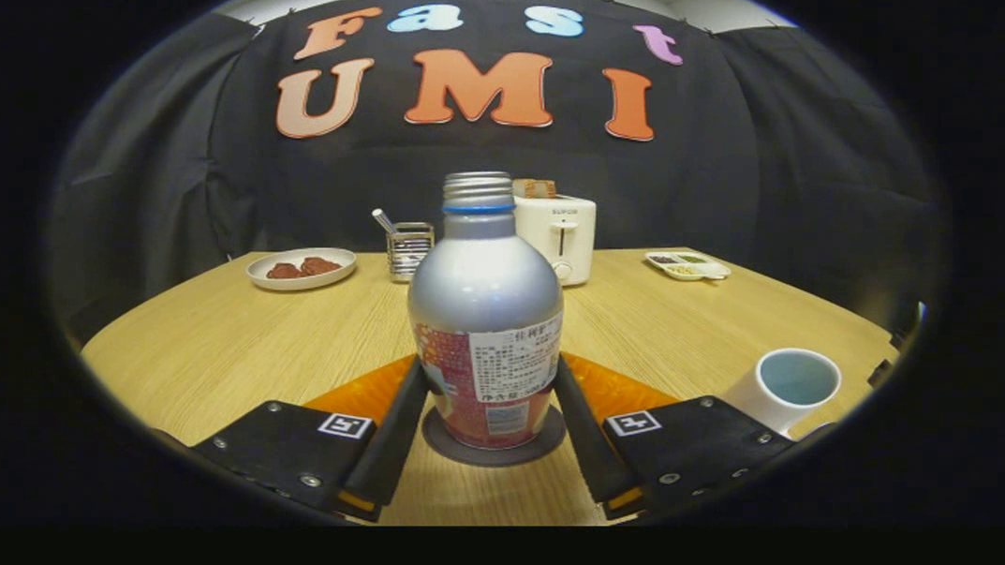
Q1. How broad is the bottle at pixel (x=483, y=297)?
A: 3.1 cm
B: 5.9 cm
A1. B: 5.9 cm

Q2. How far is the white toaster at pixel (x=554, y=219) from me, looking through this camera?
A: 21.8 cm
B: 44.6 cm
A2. B: 44.6 cm

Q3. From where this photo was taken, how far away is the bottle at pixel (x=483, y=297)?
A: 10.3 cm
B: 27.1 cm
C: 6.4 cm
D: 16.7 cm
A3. A: 10.3 cm

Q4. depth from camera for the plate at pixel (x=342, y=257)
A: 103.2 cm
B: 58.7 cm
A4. B: 58.7 cm

